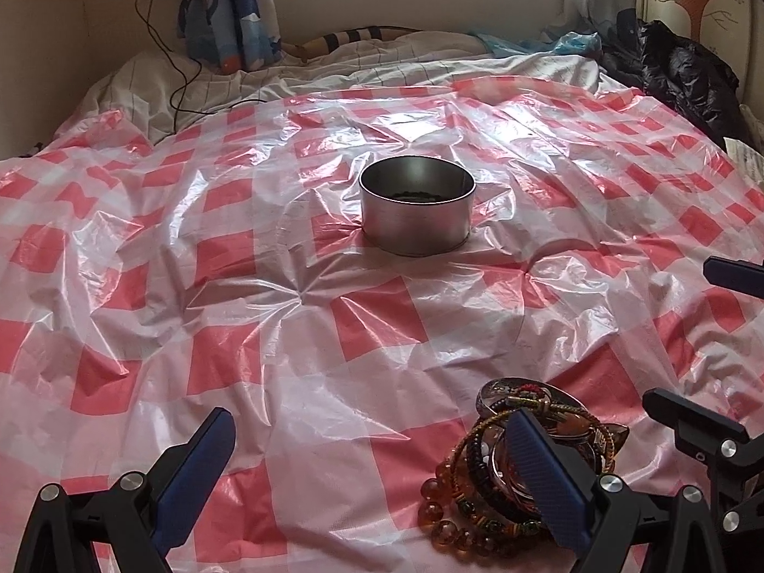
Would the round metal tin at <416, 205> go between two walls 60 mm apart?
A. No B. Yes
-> A
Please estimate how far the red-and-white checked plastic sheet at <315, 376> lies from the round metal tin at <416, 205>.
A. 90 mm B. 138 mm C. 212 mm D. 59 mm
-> B
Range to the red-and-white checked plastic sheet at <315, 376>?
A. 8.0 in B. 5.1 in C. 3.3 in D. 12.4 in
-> A
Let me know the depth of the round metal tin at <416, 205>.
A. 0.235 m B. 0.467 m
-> A
